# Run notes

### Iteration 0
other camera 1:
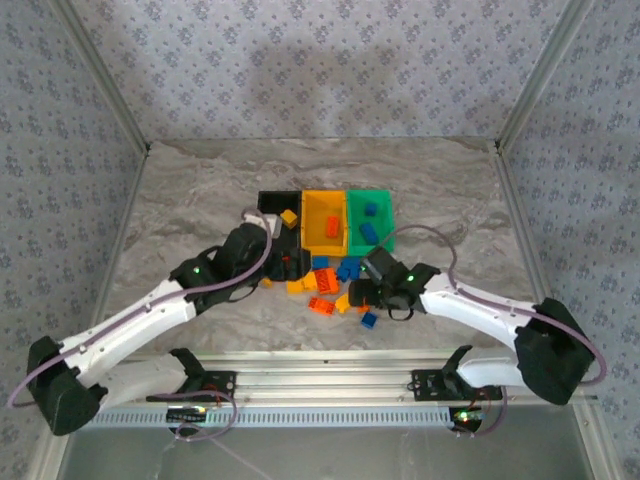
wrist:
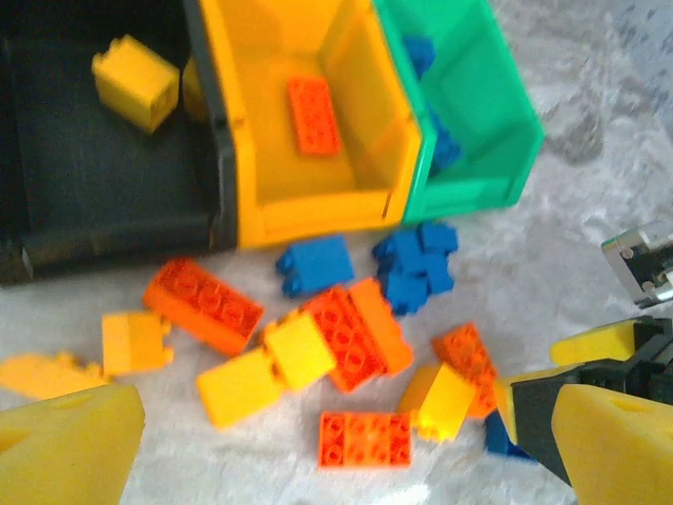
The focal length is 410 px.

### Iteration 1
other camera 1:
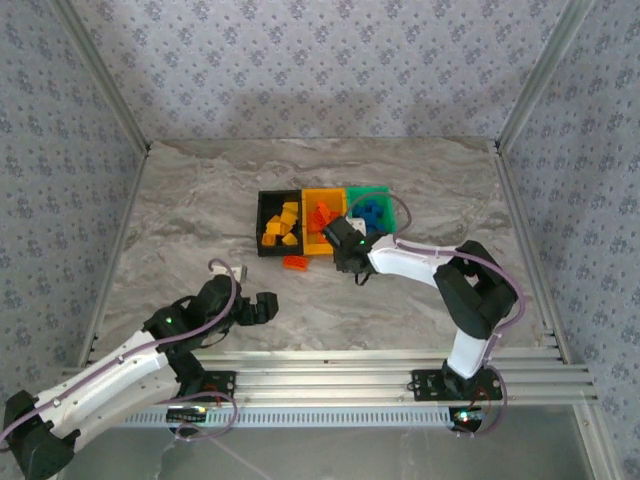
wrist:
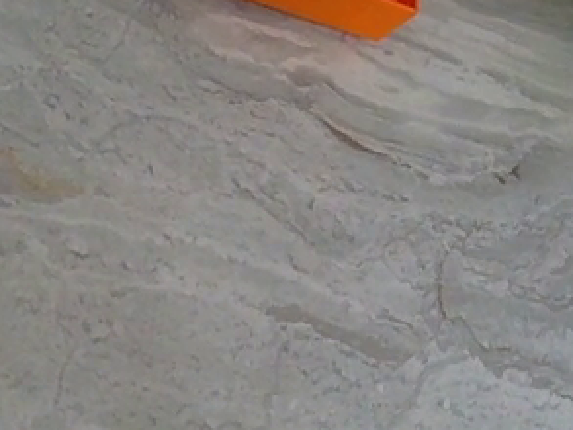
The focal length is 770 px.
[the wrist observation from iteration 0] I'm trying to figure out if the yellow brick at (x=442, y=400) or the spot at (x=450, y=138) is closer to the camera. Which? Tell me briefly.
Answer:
The yellow brick at (x=442, y=400), I think.
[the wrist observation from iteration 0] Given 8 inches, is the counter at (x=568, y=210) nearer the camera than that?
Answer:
no
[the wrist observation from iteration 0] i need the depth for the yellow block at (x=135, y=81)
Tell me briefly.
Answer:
About 10.0 inches.
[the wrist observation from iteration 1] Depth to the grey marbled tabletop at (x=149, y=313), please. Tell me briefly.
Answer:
The grey marbled tabletop at (x=149, y=313) sits about 7.4 inches away.
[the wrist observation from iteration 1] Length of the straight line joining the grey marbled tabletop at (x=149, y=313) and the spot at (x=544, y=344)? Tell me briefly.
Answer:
Around 5.2 inches.
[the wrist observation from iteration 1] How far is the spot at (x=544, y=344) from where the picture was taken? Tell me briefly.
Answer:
About 9.8 inches.
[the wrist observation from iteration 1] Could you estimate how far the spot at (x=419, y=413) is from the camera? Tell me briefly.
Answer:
Roughly 8.6 inches.
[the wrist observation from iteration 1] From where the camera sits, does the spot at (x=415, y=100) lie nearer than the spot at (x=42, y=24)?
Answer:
no
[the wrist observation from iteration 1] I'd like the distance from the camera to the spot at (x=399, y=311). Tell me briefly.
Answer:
That's 8.8 inches.
